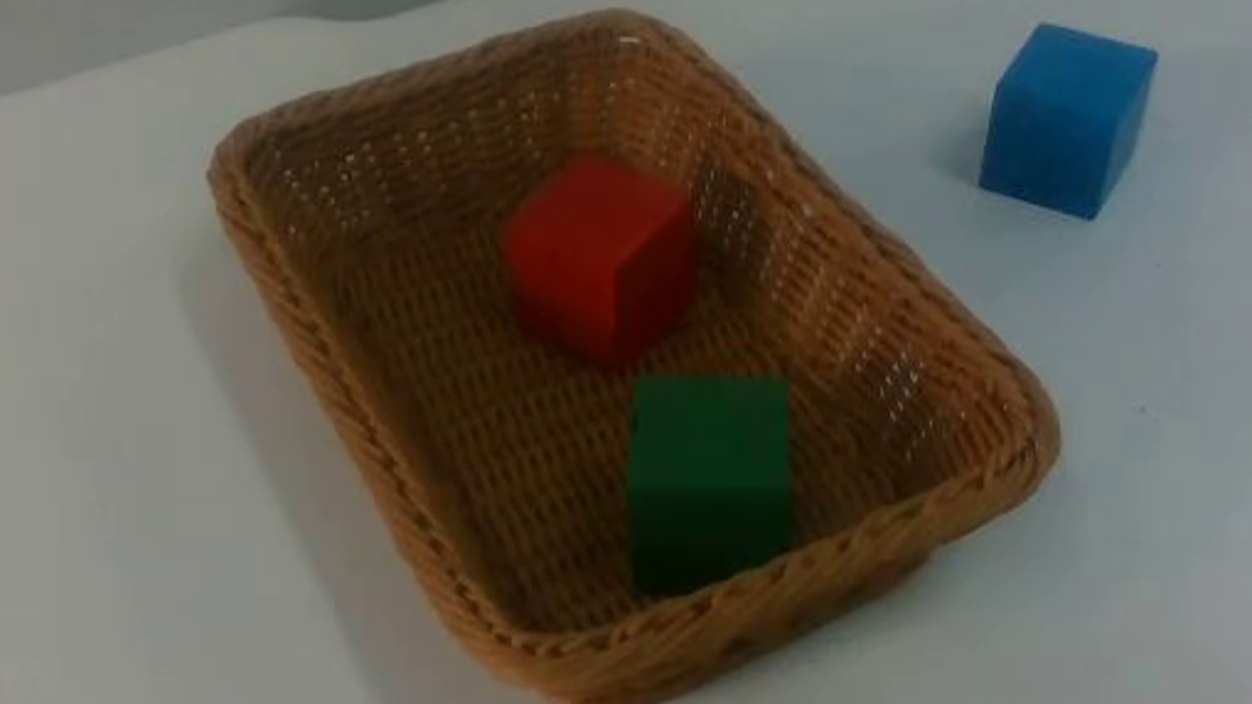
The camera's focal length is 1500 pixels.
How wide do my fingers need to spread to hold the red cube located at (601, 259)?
Roughly 73 mm.
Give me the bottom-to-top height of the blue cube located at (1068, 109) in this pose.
Its top is 51 mm up.
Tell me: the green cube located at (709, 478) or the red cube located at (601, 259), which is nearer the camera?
I'd say the green cube.
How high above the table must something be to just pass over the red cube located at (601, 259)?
It reaches 63 mm.
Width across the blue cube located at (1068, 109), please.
roughly 55 mm
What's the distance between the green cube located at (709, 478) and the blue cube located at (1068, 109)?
I'd say 247 mm.
